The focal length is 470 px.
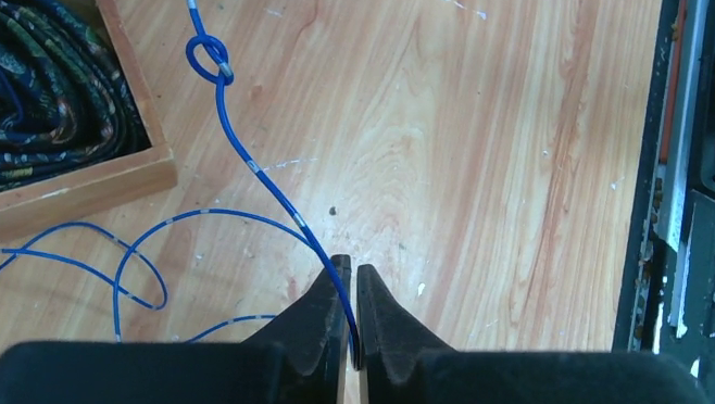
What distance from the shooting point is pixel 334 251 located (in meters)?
0.252

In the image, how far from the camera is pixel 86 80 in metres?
0.181

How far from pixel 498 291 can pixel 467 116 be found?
0.360 feet

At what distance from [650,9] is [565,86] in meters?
0.123

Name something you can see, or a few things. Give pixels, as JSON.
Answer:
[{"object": "cable", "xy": [253, 166]}]

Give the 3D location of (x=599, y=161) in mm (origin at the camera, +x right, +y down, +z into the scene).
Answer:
(168, -28, 325)

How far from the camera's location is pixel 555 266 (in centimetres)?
29.5

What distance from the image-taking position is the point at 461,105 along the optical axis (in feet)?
0.976

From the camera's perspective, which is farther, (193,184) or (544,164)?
(544,164)

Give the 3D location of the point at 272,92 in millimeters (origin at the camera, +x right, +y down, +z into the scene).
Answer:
(-47, -60, 260)

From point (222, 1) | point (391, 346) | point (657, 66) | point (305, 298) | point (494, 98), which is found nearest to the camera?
point (391, 346)

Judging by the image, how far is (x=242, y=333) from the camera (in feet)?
0.750

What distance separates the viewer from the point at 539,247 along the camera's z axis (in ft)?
0.966

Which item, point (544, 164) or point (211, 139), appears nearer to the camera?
point (211, 139)

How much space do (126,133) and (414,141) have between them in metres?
0.157

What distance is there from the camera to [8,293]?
0.662 feet

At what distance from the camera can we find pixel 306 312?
99 millimetres

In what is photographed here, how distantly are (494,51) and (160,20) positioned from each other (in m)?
0.208
